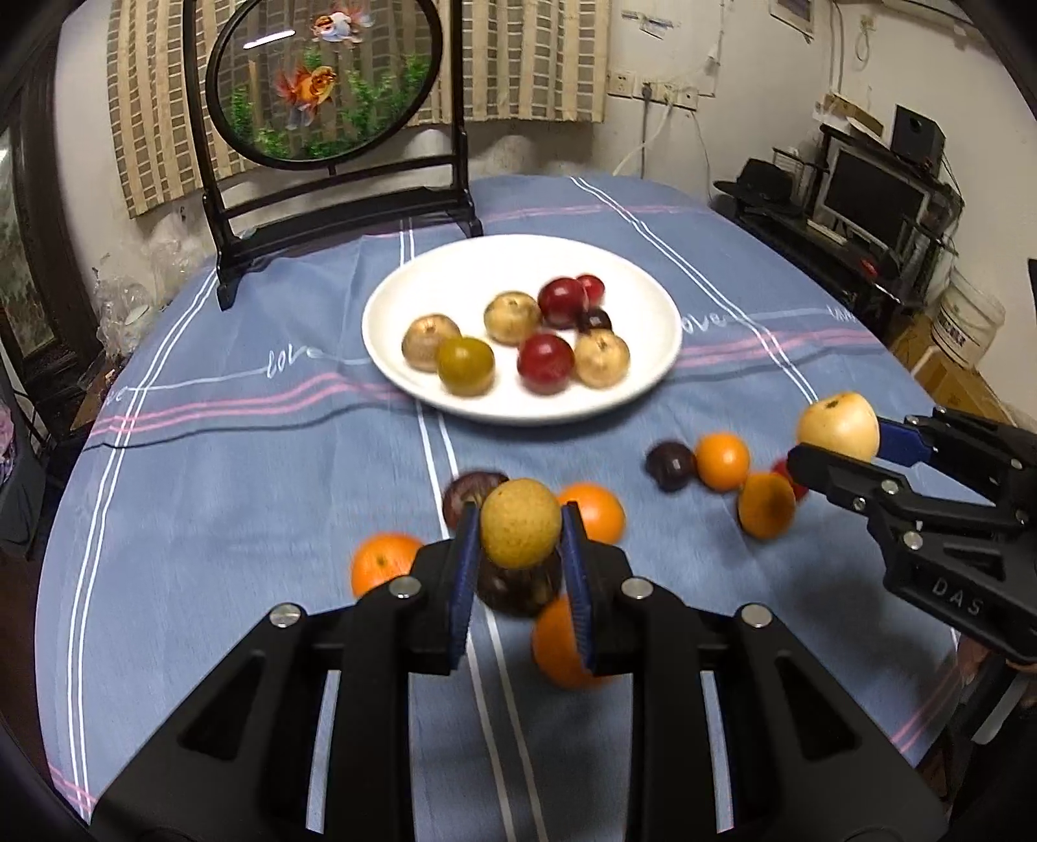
In 'the small yellow-brown round fruit near (520, 519) is ___ the camera than the big orange near (383, 556)', which phrase, closer to or farther from, would make the sentence wrong?
Farther from.
If the camera moved only as far as the big orange near (383, 556) is away, would it still fall short of the small yellow-brown round fruit near (520, 519)?
No.
